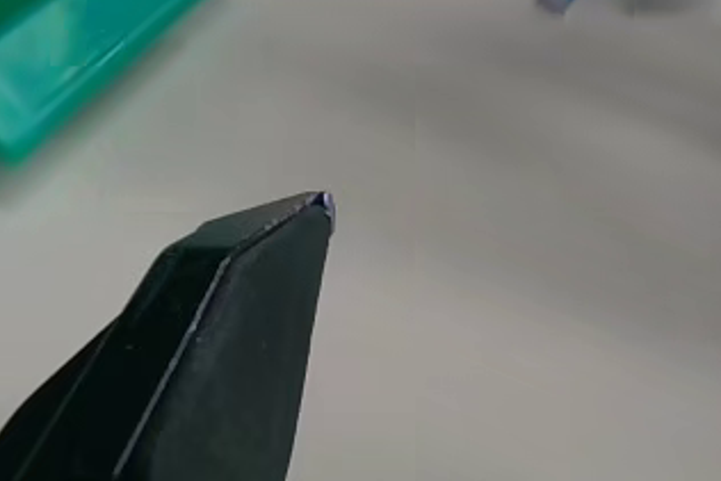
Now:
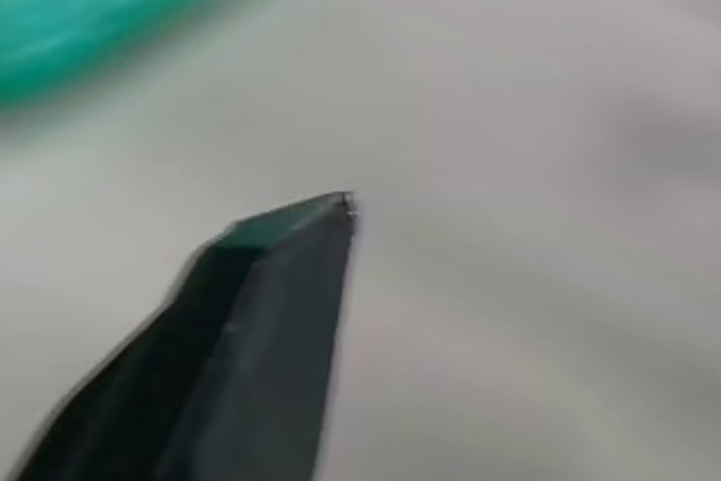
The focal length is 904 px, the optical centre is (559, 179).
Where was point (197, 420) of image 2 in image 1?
on the gripper
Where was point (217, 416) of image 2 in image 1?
on the gripper
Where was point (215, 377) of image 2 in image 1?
on the gripper
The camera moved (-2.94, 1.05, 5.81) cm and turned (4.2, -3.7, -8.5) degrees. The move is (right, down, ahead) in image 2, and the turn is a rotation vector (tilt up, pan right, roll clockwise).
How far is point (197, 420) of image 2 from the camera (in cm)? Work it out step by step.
In image 1: it moves with the camera, so can't triangulate
Estimated depth ≈ 6.1 cm
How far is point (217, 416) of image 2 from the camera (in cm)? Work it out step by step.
In image 1: it moves with the camera, so can't triangulate
Estimated depth ≈ 6.3 cm
